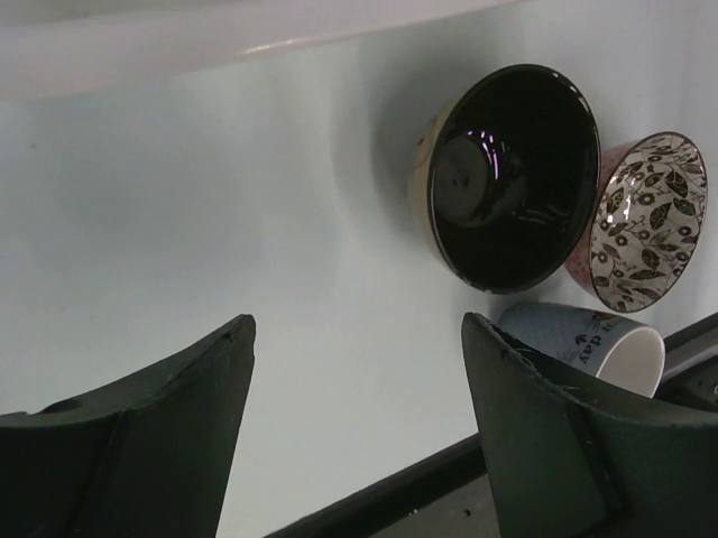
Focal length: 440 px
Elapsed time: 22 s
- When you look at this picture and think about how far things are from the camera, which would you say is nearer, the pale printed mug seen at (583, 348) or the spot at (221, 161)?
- the spot at (221, 161)
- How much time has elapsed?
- 22 seconds
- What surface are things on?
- They are on a smooth, plain white surface with a dark edge.
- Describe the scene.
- A dark-lined bowl, a leaf-patterned bowl and a pale printed cup lying on its side are grouped at the right of a white surface. Two dark gripper fingers reach in from the bottom, and part of a pale object crosses the top. Most of the surface between them is empty.
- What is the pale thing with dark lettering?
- A cup or mug
